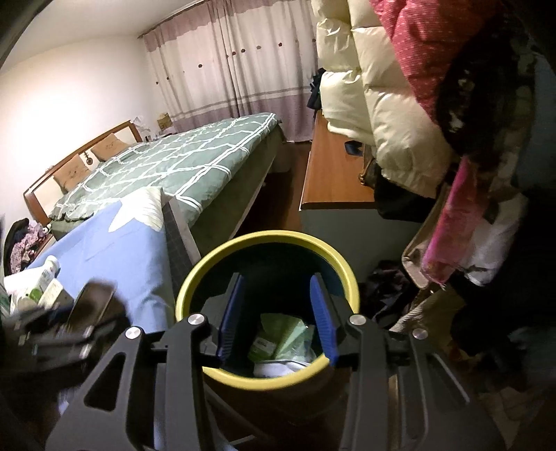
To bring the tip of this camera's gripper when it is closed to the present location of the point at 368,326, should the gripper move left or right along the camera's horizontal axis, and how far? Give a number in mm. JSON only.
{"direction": "right", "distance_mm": 35}

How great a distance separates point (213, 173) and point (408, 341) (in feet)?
3.163

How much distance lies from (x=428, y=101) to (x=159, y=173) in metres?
1.324

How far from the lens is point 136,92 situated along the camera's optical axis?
225.8 cm

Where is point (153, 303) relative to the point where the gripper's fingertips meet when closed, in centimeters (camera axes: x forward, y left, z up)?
(7.3, 13.9, -4.9)

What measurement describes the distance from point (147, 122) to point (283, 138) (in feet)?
7.552

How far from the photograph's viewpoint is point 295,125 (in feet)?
8.455

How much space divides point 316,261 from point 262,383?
187mm

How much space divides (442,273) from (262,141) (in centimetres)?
148.3

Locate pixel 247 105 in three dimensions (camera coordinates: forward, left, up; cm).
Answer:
(255.1, 39.1, 165.7)

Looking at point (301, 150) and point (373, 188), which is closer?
point (373, 188)

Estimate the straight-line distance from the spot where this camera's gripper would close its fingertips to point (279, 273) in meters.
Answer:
0.226

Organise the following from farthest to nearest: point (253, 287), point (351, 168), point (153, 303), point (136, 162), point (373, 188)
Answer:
1. point (136, 162)
2. point (351, 168)
3. point (373, 188)
4. point (253, 287)
5. point (153, 303)

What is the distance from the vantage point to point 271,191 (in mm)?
2037

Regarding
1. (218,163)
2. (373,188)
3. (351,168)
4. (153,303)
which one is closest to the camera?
(153,303)

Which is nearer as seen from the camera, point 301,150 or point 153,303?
point 153,303

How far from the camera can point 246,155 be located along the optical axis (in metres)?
1.161

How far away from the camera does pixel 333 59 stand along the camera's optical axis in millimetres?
231

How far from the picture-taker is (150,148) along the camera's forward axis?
204.0 cm

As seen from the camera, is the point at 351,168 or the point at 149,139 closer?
the point at 351,168

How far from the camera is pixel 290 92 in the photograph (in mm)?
2339

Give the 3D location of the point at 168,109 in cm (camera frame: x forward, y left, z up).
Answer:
(273.3, 172.2, 189.6)

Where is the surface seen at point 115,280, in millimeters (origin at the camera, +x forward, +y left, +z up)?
(231, 225, -75)

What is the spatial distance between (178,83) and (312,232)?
3254mm

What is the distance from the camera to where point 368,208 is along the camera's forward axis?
0.555 m

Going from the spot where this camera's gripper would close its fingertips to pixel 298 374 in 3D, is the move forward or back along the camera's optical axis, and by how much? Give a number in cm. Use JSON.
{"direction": "forward", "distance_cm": 3.4}

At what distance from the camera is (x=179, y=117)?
2.792 meters
